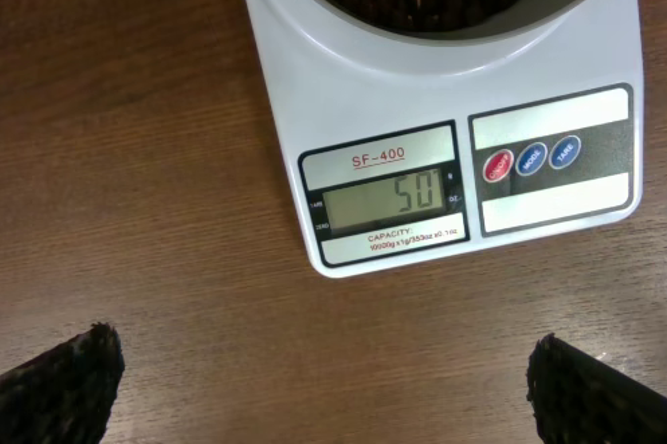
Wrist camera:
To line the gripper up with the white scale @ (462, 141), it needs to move 5.5 centimetres to the right.
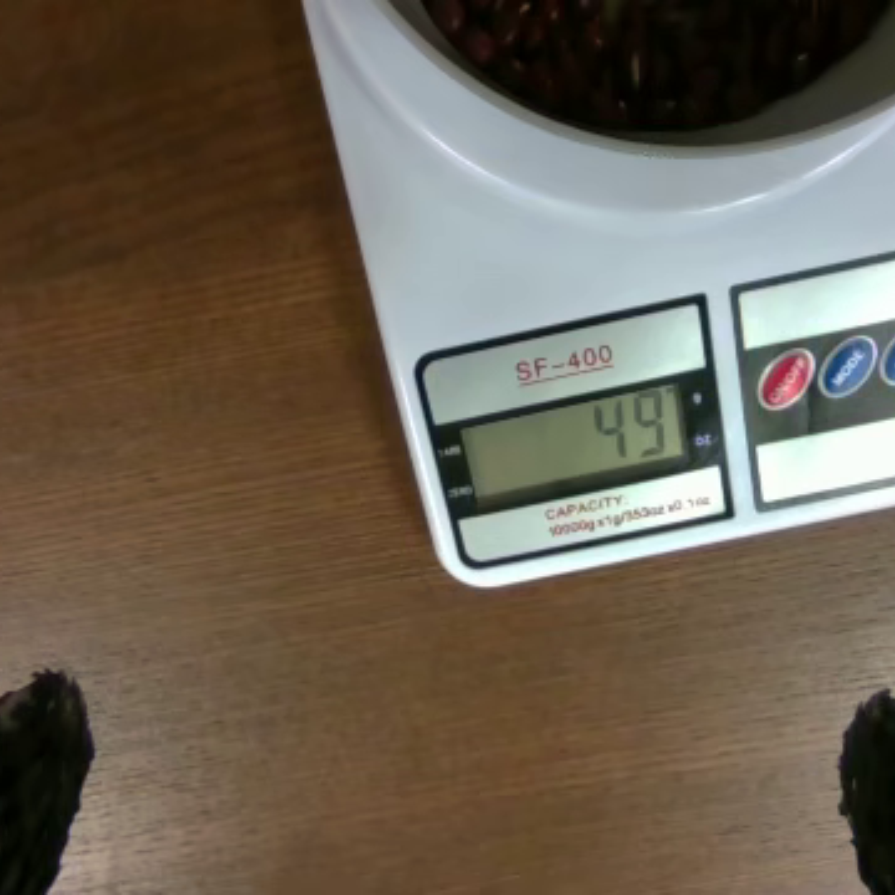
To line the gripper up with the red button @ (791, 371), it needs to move 7.3 centimetres to the right.
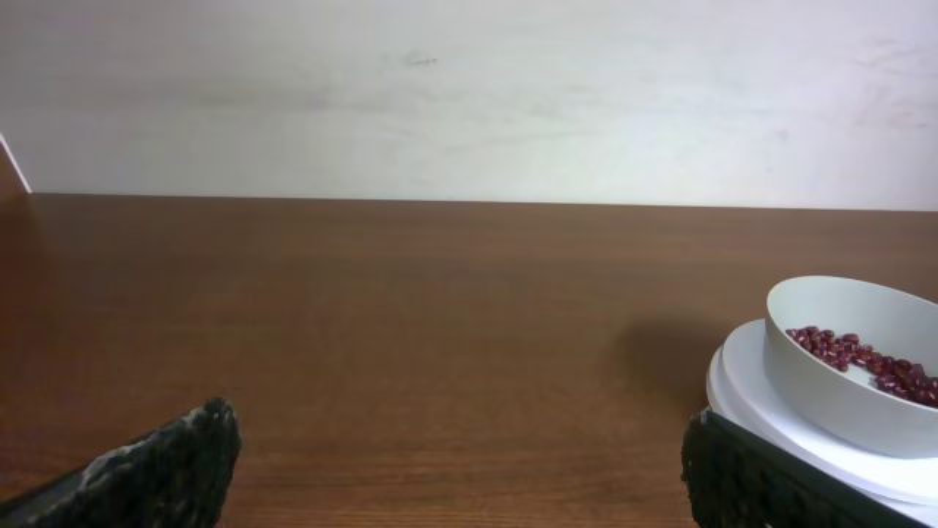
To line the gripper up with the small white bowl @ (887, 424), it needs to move 20.2 centimetres to the right.
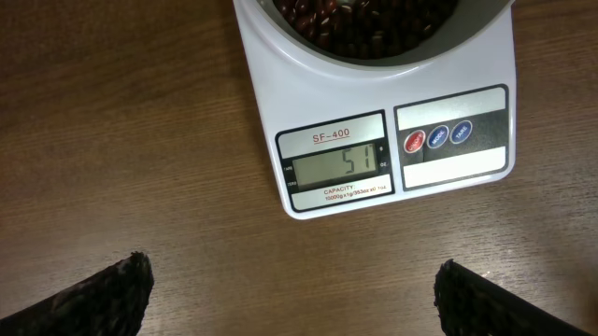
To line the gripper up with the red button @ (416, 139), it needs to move 7.3 centimetres to the right.
